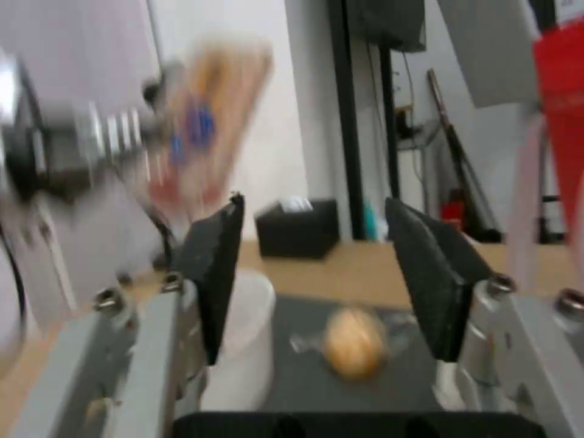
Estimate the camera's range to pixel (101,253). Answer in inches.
approximately 47.2 in
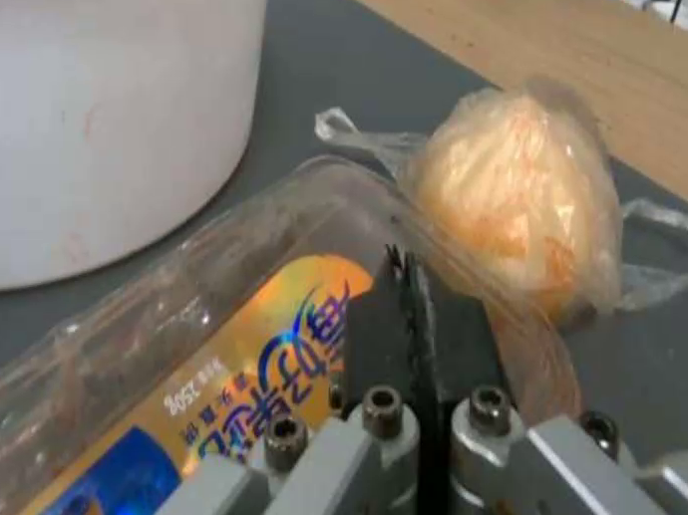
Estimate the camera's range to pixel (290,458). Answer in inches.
approximately 3.3 in
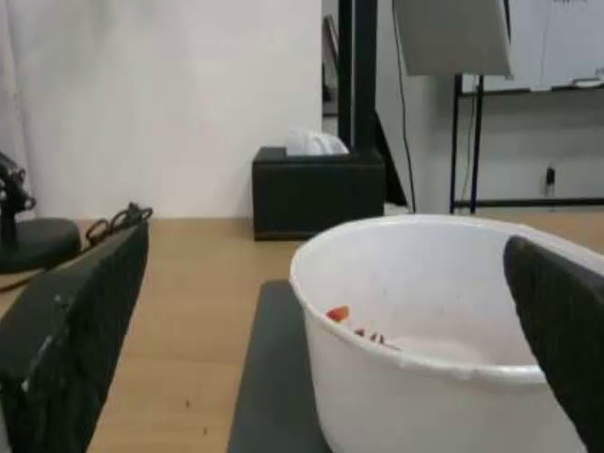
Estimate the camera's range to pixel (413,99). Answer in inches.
approximately 116.7 in
